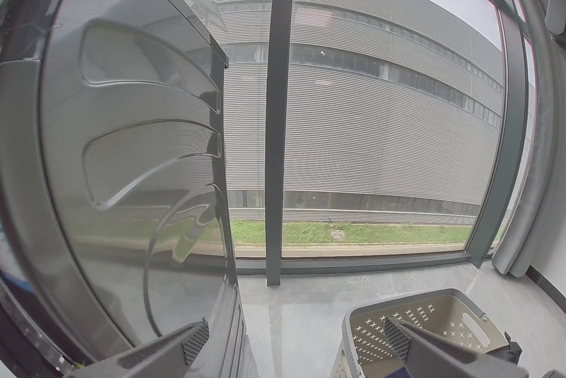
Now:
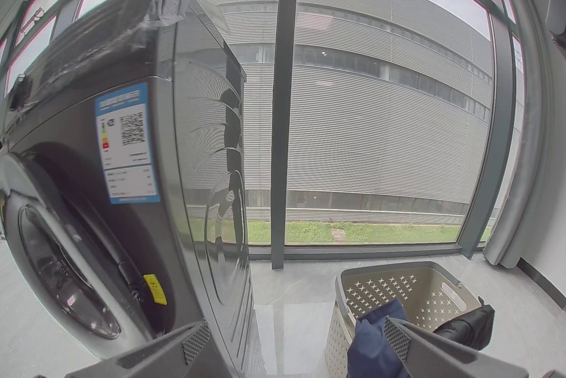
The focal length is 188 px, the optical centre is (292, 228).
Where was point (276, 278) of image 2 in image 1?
[272, 297]
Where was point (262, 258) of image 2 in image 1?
[255, 273]
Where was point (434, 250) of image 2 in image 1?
[443, 260]
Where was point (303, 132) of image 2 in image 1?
[303, 131]
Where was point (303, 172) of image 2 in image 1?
[301, 172]
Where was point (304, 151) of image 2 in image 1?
[303, 151]
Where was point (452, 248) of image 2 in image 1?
[461, 256]
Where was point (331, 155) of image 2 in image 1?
[334, 157]
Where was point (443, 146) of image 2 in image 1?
[455, 148]
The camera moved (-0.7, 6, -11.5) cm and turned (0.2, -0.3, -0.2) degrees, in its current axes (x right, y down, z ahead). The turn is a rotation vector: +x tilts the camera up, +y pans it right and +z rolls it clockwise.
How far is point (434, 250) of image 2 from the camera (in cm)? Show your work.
Same point in image 1: (443, 260)
Lens distortion: too large to triangulate
Depth ≈ 116.5 cm
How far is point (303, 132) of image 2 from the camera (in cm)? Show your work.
Same point in image 1: (303, 131)
Lens distortion: too large to triangulate
Depth ≈ 85.2 cm
